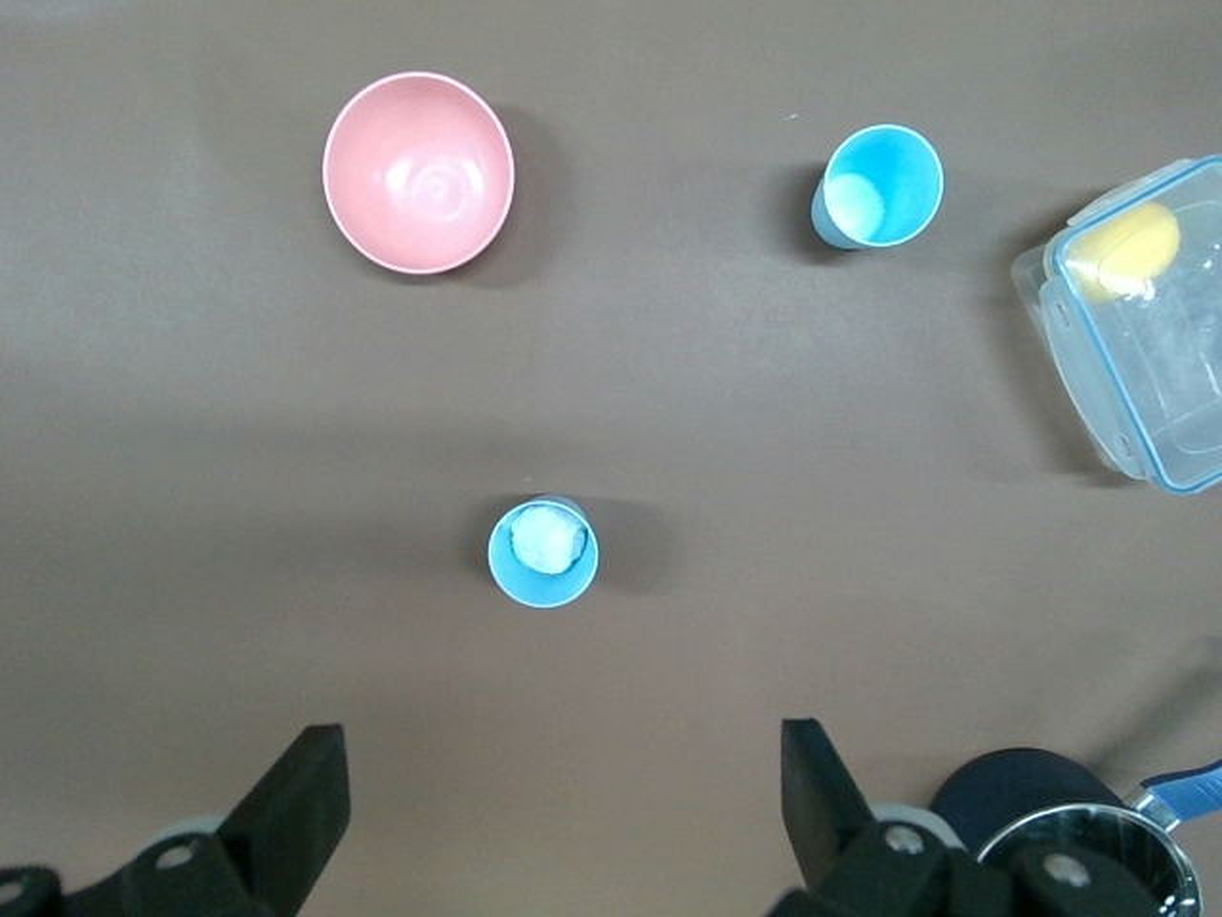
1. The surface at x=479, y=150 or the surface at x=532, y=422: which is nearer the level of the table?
surface at x=532, y=422
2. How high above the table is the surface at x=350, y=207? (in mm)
36
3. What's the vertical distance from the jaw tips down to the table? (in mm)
422
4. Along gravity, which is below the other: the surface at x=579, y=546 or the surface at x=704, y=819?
surface at x=704, y=819
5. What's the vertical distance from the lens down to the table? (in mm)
576
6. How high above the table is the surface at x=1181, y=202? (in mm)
61
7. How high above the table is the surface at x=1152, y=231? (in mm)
59
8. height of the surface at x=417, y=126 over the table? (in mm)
21
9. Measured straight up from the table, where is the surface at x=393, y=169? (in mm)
17
